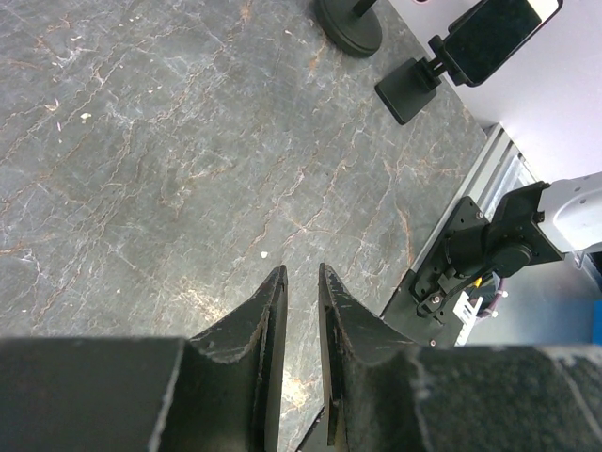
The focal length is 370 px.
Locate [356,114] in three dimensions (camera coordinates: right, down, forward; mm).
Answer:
(67, -150, 491)

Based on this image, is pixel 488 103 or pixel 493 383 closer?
pixel 493 383

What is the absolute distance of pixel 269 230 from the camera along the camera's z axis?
385 millimetres

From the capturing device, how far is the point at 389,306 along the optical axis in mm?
441

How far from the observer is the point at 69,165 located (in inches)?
12.00

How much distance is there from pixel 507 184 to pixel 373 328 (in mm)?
650

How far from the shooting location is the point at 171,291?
32.2 cm

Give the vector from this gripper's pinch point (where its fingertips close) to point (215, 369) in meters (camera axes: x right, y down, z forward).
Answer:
(-0.009, -0.002, -0.107)

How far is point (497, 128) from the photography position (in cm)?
66.5

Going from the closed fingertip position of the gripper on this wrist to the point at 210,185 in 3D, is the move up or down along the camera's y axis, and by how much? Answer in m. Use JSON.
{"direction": "up", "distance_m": 0.060}

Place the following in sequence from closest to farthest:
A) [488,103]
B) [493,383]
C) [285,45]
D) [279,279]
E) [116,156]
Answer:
[493,383] → [279,279] → [116,156] → [285,45] → [488,103]

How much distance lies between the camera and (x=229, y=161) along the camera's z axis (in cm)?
38.0

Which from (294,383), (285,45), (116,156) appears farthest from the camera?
(285,45)

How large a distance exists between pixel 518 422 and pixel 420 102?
582 mm

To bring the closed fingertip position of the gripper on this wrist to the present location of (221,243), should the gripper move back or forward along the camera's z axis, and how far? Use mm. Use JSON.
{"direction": "forward", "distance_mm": 207}

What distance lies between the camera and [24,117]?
297 mm

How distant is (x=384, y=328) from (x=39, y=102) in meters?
0.350

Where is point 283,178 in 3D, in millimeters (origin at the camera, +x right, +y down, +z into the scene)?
(-25, -54, 409)

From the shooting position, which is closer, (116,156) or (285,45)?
(116,156)

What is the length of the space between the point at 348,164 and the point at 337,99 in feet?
0.295

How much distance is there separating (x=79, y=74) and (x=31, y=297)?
0.641 ft

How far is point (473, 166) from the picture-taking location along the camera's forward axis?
23.61 inches

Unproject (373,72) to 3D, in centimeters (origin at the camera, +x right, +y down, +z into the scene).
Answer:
(9.7, -22.3, 52.9)

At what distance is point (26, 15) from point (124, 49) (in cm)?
7.6

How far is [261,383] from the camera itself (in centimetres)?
7.3

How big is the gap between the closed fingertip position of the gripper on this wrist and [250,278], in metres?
0.222

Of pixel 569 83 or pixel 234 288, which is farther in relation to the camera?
pixel 569 83
